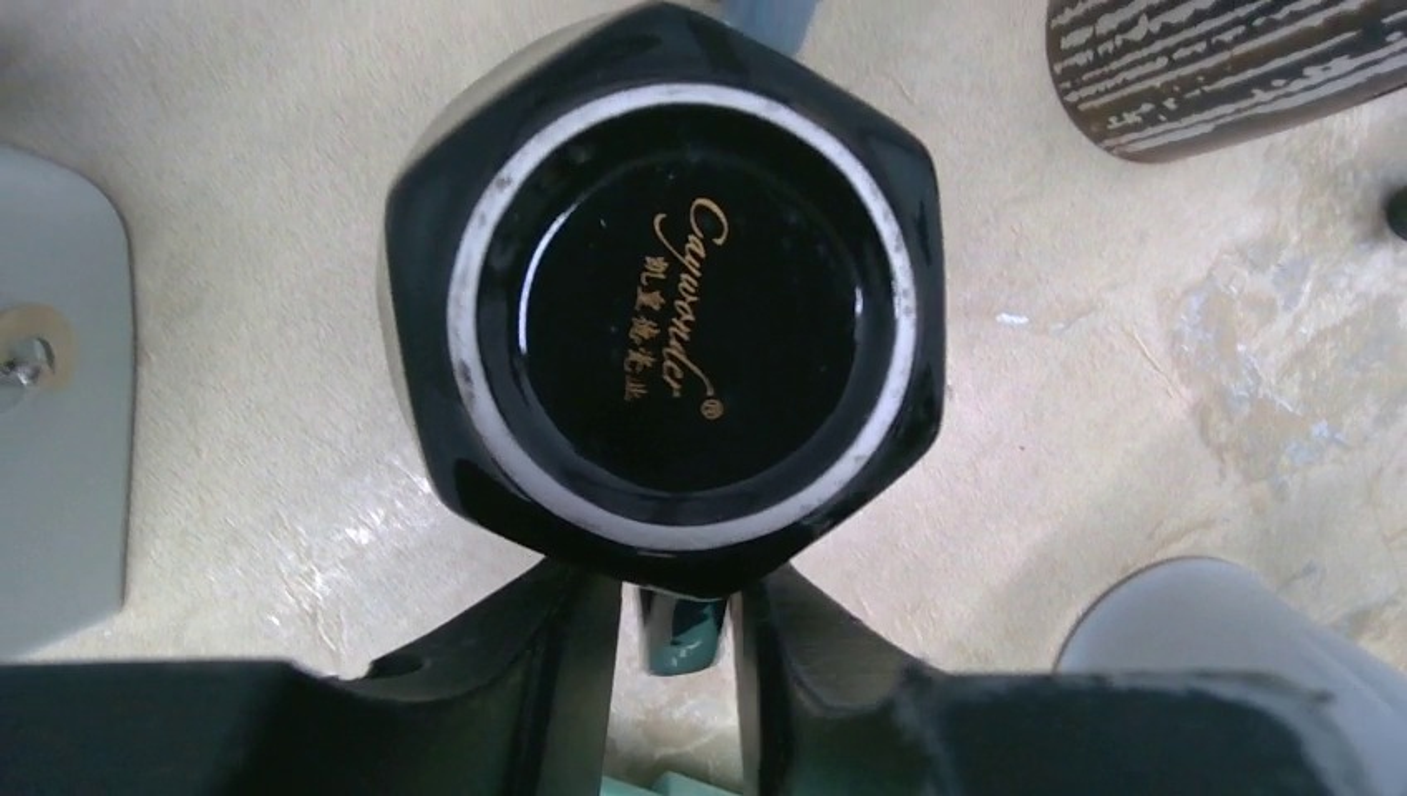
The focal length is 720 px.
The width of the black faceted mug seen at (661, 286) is 6.6 cm.
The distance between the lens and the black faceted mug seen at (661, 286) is 8.0 cm.
